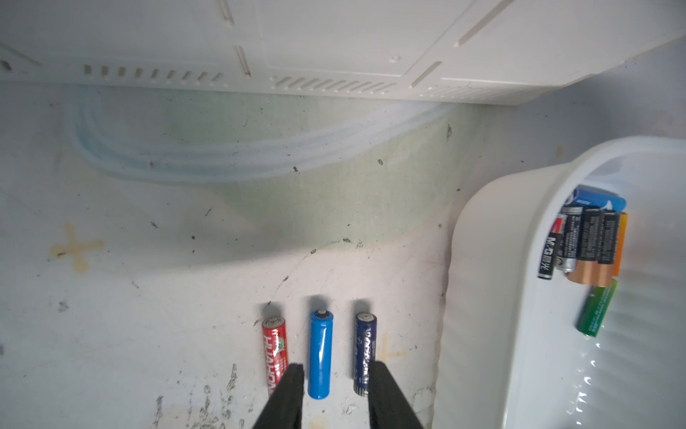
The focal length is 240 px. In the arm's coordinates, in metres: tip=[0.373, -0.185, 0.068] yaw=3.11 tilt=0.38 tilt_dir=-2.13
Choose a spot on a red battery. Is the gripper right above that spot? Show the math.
Red battery: pixel (275, 345)
Spot straight below the gripper: (318, 301)
Offset right in the picture ≈ -0.026 m
Offset up in the picture ≈ -0.018 m
Picture right, in the arm's axes = (cos(yaw), sin(yaw)) = (cos(3.11), sin(3.11)) = (-1.000, 0.032)
Picture up, in the arm's axes = (-sin(yaw), cos(yaw)) = (-0.032, -1.000)
Move = offset right · picture right + offset up · picture up = -0.026 · (-1.000, 0.032) + (-0.018) · (-0.032, -1.000) = (0.027, 0.017) m
New position = tip + move = (0.373, -0.185) + (0.027, 0.017) = (0.400, -0.168) m
Length of the move = √(0.027² + 0.017²) = 0.032 m
Lined up (within 0.02 m)? 0.032 ≥ 0.02, so no
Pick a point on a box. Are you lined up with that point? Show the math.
Box: pixel (482, 278)
Spot straight below the gripper: (318, 301)
Offset right in the picture ≈ 0.077 m
Offset up in the picture ≈ 0.022 m
Picture right, in the arm's axes = (cos(yaw), sin(yaw)) = (cos(3.11), sin(3.11)) = (-1.000, 0.032)
Picture up, in the arm's axes = (-sin(yaw), cos(yaw)) = (-0.032, -1.000)
Move = offset right · picture right + offset up · picture up = 0.077 · (-1.000, 0.032) + 0.022 · (-0.032, -1.000) = (-0.078, -0.020) m
New position = tip + move = (0.373, -0.185) + (-0.078, -0.020) = (0.295, -0.205) m
Length of the move = √((-0.078)² + (-0.020)²) = 0.081 m
Lined up (within 0.02 m)? 0.081 ≥ 0.02, so no
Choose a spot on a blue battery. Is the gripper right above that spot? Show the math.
Blue battery: pixel (320, 353)
Spot straight below the gripper: (318, 301)
Offset right in the picture ≈ 0.000 m
Offset up in the picture ≈ -0.026 m
Picture right, in the arm's axes = (cos(yaw), sin(yaw)) = (cos(3.11), sin(3.11)) = (-1.000, 0.032)
Picture up, in the arm's axes = (-sin(yaw), cos(yaw)) = (-0.032, -1.000)
Move = offset right · picture right + offset up · picture up = 0.000 · (-1.000, 0.032) + (-0.026) · (-0.032, -1.000) = (0.001, 0.026) m
New position = tip + move = (0.373, -0.185) + (0.001, 0.026) = (0.374, -0.159) m
Length of the move = √(0.001² + 0.026²) = 0.026 m
Lined up (within 0.02 m)? 0.026 ≥ 0.02, so no
